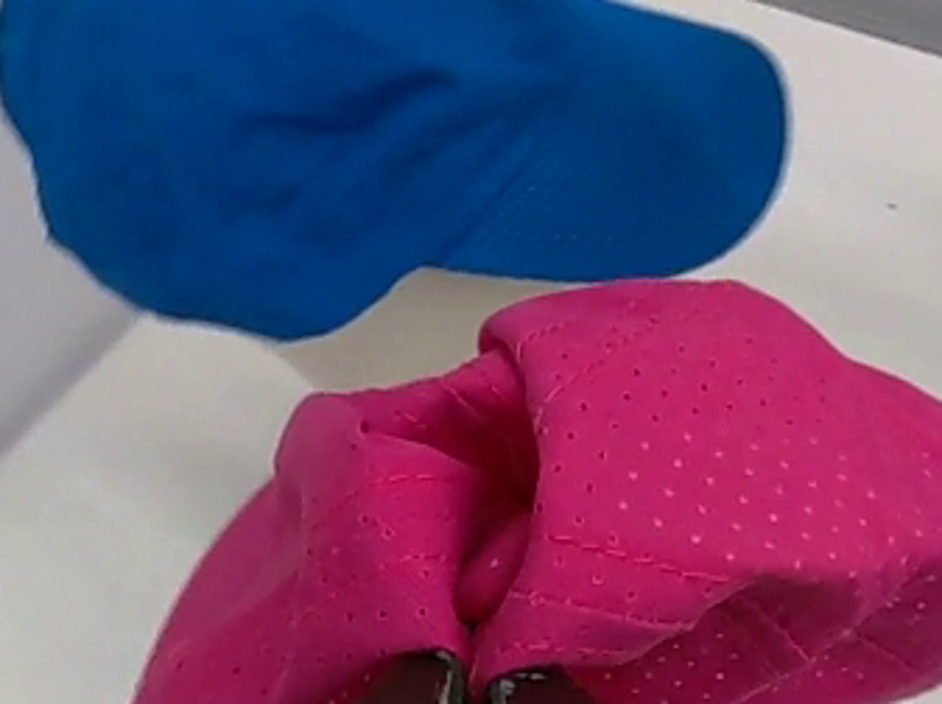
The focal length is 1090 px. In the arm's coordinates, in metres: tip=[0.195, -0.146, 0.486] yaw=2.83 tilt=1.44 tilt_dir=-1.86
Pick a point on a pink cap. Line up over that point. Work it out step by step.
Pink cap: pixel (663, 498)
Where the gripper would land: (455, 596)
Gap right in the picture ≈ 0.029 m
Gap up in the picture ≈ -0.009 m (as if seen from straight overhead; perspective puts the point's pixel above the landing spot)
Picture right, in the arm's axes = (cos(yaw), sin(yaw)) = (cos(2.83), sin(2.83)) = (-0.952, 0.307)
Picture up, in the arm's axes = (-sin(yaw), cos(yaw)) = (-0.307, -0.952)
Move = gap right × picture right + gap up × picture up = 0.029 × (-0.952, 0.307) + (-0.009) × (-0.307, -0.952) = (-0.025, 0.017) m
Target = tip + move = (0.195, -0.146) + (-0.025, 0.017) = (0.170, -0.129) m
Length of the move = √((-0.025)² + 0.017²) = 0.030 m
Lined up before the move (within 0.02 m)? 0.030 ≥ 0.02, so no
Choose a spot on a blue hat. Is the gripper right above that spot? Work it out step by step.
Blue hat: pixel (297, 79)
Where the gripper would land: (455, 596)
Gap right in the picture ≈ -0.061 m
Gap up in the picture ≈ 0.202 m
Picture right, in the arm's axes = (cos(yaw), sin(yaw)) = (cos(2.83), sin(2.83)) = (-0.952, 0.307)
Picture up, in the arm's axes = (-sin(yaw), cos(yaw)) = (-0.307, -0.952)
Move = gap right × picture right + gap up × picture up = -0.061 × (-0.952, 0.307) + 0.202 × (-0.307, -0.952) = (-0.004, -0.211) m
Target = tip + move = (0.195, -0.146) + (-0.004, -0.211) = (0.191, -0.357) m
Length of the move = √((-0.004)² + (-0.211)²) = 0.211 m
Lined up (within 0.02 m)? 0.211 ≥ 0.02, so no
